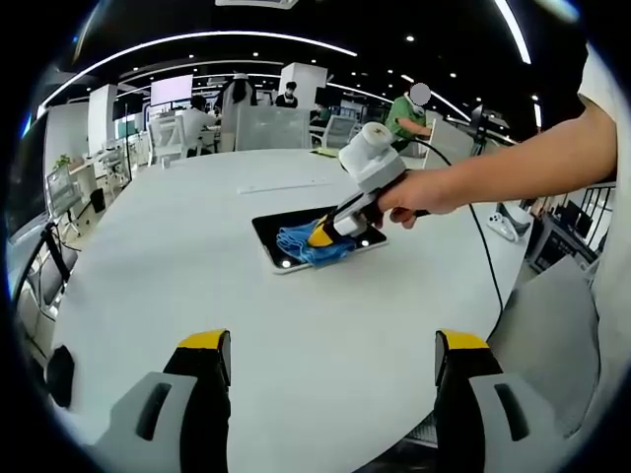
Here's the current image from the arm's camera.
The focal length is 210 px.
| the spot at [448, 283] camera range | 34.0 centimetres. |
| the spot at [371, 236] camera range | 41.8 centimetres. |
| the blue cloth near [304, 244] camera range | 33.8 centimetres. |
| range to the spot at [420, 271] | 36.0 centimetres. |
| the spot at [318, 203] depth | 53.6 centimetres. |
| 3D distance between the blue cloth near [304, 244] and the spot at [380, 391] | 24.3 centimetres. |
